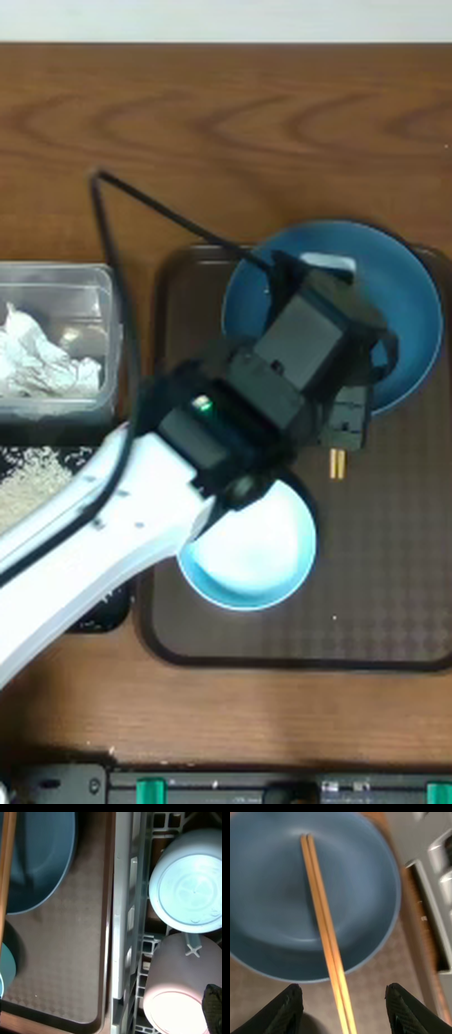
the light blue cup @ <200, 879> approach depth from the gripper tips: 51 millimeters.
pre-approach end effector alignment for the light blue cup @ <200, 879>: 61 millimeters to the right / 46 millimeters up.
the pink cup @ <185, 985> side-to-side offset from the gripper axis: 67 millimeters to the right.
depth reading for the pink cup @ <185, 985>: 156 millimeters.
